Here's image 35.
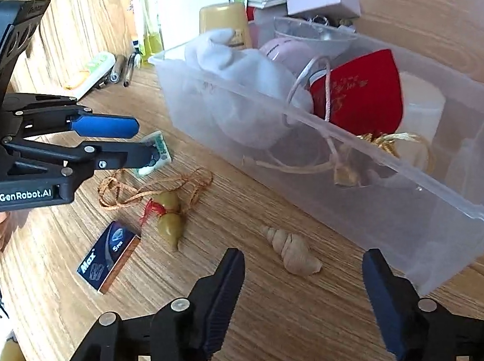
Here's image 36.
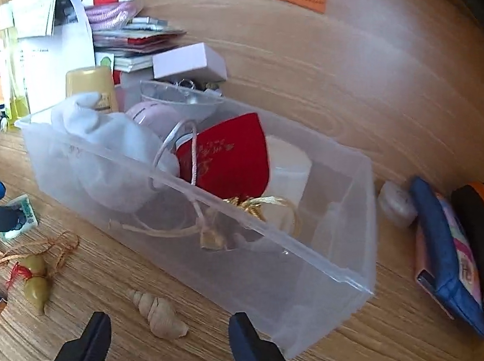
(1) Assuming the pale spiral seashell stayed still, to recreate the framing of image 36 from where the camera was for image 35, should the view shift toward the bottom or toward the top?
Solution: Toward the top
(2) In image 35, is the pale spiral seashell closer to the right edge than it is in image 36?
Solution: Yes
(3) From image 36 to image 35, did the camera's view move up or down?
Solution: Down
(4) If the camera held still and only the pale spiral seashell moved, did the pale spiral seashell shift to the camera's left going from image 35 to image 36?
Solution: Yes
